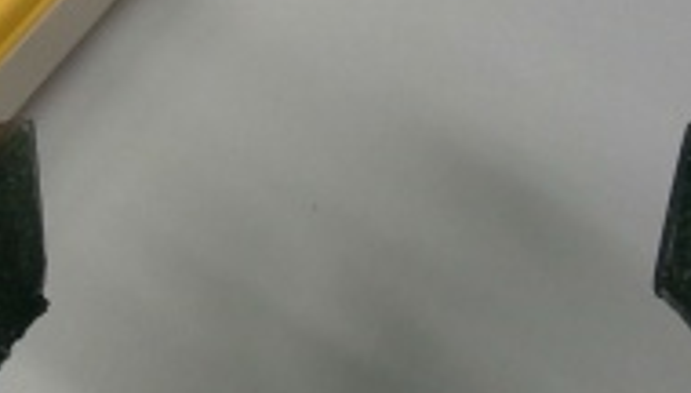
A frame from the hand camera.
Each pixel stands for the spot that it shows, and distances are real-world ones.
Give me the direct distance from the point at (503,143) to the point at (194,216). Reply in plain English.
Estimated: 7.8 centimeters.
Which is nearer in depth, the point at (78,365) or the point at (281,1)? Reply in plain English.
That would be the point at (78,365).
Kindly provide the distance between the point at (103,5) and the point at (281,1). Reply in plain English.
I get 4.8 centimeters.
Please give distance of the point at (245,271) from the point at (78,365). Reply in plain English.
It's about 4.2 centimeters.
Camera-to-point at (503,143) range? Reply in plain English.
Roughly 20.1 centimeters.
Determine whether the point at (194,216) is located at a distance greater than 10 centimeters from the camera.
yes
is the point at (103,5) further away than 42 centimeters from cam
no
